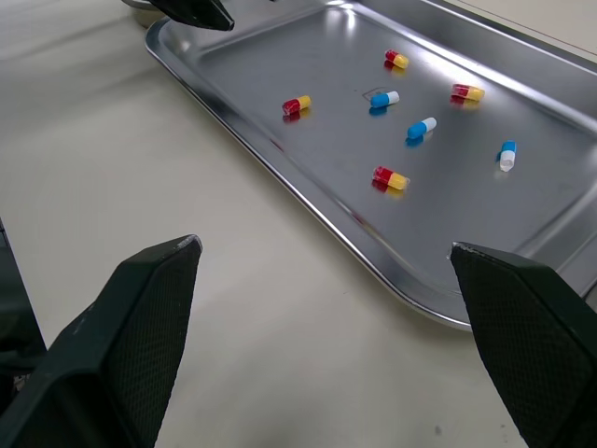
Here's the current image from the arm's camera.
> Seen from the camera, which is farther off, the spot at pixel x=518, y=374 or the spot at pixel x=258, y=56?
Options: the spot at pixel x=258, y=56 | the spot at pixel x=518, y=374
the spot at pixel x=258, y=56
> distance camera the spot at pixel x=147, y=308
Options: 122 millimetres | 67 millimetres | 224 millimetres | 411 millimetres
67 millimetres
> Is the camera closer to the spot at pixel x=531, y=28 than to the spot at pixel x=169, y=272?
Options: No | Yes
No
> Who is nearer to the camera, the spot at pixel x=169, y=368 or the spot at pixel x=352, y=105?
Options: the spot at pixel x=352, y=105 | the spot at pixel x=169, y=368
the spot at pixel x=169, y=368
